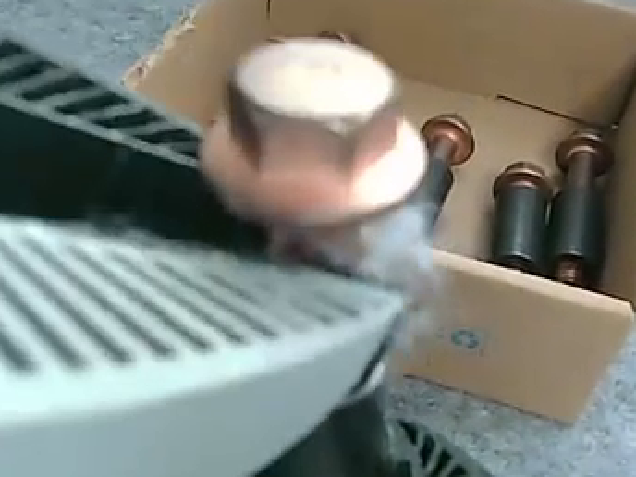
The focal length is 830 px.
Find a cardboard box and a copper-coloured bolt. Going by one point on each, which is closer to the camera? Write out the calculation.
Cardboard box: pixel (531, 60), depth: about 32.5 cm
Copper-coloured bolt: pixel (317, 146), depth: about 7.1 cm
Compare the depths: 7.1 < 32.5
Closer: copper-coloured bolt
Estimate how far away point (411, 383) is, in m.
0.25
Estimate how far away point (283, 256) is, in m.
0.08
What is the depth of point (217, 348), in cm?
6.2
